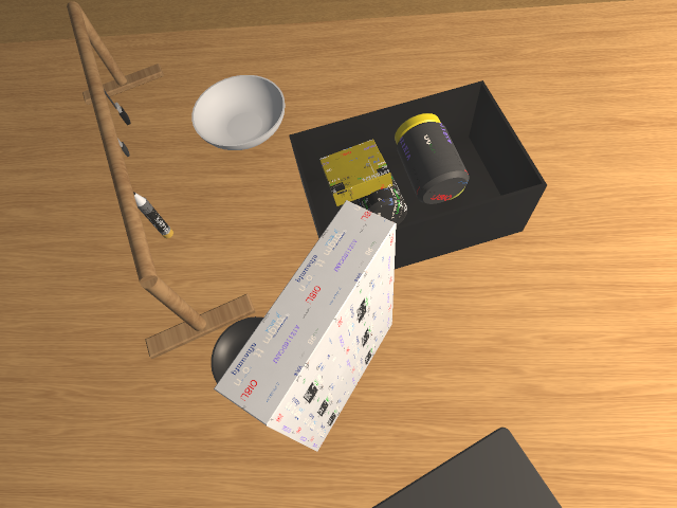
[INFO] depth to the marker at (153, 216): 66.5 cm
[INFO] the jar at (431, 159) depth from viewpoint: 61.0 cm
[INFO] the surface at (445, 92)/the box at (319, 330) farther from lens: the surface at (445, 92)
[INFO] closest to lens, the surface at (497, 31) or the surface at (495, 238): the surface at (495, 238)
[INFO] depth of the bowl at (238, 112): 85.6 cm
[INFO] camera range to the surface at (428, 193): 62.2 cm
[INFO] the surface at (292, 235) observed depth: 73.1 cm
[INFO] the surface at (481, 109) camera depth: 70.4 cm
